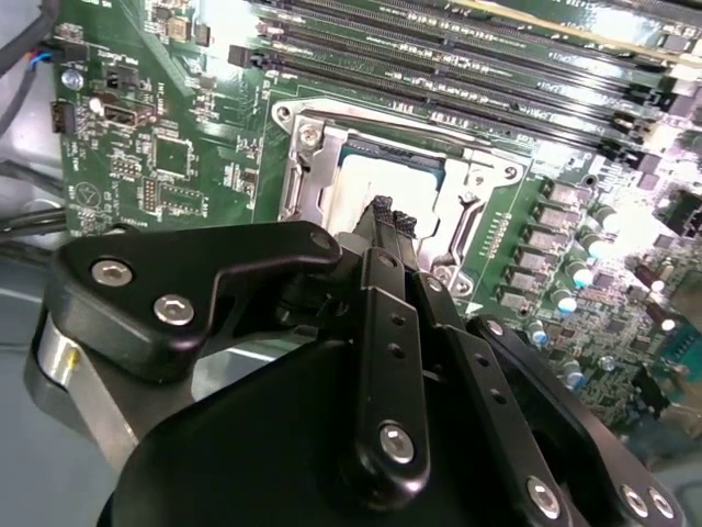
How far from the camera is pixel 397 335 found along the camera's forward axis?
8.7 centimetres

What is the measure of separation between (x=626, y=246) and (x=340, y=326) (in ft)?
0.485

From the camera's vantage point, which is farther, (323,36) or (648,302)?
(648,302)

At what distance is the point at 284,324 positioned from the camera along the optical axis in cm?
10.7

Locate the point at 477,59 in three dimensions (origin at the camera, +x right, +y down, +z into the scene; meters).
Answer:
(0.046, -0.072, 0.156)

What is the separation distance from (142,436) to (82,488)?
12.0cm

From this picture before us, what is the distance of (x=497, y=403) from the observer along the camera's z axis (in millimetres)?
81

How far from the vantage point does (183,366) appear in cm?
7.1

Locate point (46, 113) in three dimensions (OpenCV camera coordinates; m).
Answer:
(-0.139, -0.068, 0.198)

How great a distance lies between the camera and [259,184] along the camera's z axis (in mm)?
189

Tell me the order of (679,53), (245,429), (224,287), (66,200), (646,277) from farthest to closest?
(66,200)
(646,277)
(679,53)
(224,287)
(245,429)

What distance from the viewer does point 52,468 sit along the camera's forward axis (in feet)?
0.503

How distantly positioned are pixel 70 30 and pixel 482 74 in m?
0.158

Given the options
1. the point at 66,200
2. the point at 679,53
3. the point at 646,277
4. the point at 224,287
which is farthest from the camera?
the point at 66,200

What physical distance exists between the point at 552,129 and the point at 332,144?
8.4cm

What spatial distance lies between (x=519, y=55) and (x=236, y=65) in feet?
0.344

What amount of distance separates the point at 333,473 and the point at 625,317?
0.624 ft

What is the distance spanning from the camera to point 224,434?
6.1 cm

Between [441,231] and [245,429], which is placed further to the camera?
[441,231]

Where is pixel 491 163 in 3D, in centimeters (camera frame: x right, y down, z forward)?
(5.7, -3.9, 17.3)

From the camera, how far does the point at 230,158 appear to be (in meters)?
0.185

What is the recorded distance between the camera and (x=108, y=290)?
0.226ft

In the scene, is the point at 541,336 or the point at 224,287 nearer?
the point at 224,287
